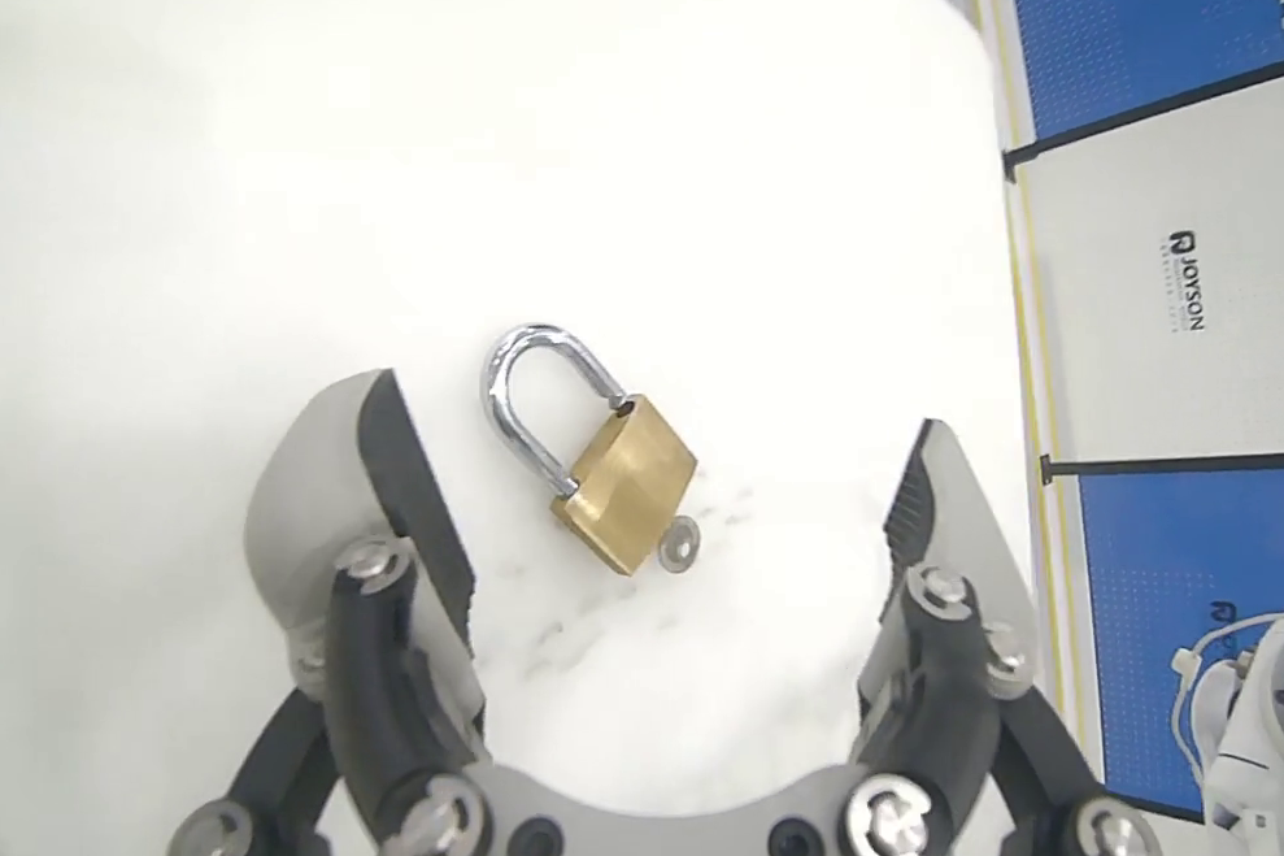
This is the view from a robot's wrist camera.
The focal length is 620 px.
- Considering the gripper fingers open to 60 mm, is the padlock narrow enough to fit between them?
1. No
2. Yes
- 2
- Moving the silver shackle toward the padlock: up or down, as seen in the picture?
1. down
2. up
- 1
